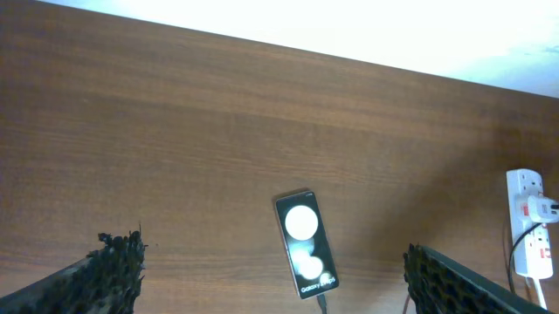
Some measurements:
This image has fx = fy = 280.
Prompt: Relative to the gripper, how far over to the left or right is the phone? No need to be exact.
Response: Right: 0.04 m

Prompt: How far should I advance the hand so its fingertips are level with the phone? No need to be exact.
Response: About 0.30 m

